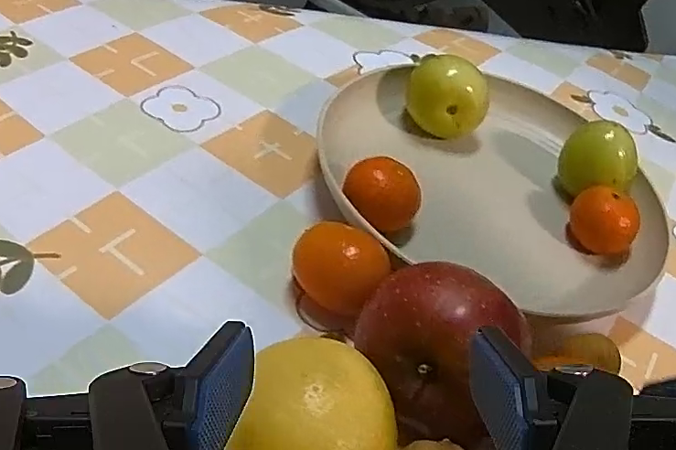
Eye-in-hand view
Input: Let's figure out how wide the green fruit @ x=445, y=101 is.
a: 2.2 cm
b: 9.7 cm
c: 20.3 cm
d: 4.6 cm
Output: d
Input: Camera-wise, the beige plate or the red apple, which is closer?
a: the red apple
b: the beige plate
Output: a
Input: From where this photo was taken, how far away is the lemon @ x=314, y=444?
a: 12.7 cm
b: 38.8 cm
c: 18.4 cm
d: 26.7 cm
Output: c
